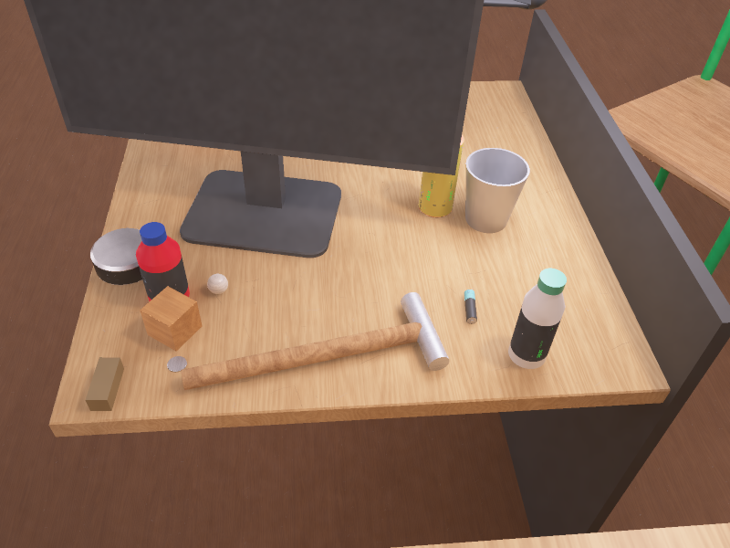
Estimate the camera's range to the can @ (117,257). Report lengths in inches. -> 35.0
Estimate the camera's range to the coin @ (176,363). Report lengths in inches. -> 31.9
Estimate the camera's range to the bottle @ (161,261). Report lengths in inches. -> 32.1
Estimate the camera's range to the spot at (480,184). Report lengths in inches. -> 36.7
Estimate the camera's range to the spot at (88,267). Report lengths in inches. -> 72.8
Estimate the camera's range to the spot at (534,119). Report lengths in inches. -> 48.3
how far away is the spot at (494,78) from the camera in this shot
Report lengths in inches. -> 104.7
